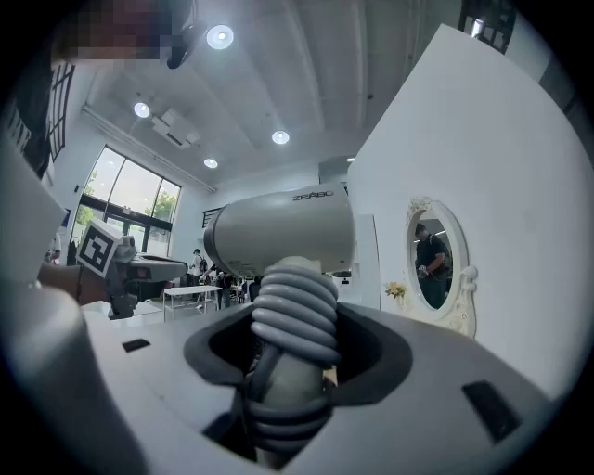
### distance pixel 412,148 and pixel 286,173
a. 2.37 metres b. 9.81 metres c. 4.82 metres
c

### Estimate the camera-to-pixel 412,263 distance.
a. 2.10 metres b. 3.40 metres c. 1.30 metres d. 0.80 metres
d

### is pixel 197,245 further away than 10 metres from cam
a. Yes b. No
b

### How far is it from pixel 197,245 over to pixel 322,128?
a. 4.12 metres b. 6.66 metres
b

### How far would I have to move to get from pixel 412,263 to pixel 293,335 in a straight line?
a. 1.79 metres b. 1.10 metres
b

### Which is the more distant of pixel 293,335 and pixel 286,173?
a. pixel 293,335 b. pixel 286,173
b

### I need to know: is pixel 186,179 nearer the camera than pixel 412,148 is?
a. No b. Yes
a

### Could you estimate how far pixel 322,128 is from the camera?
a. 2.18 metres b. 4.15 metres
b

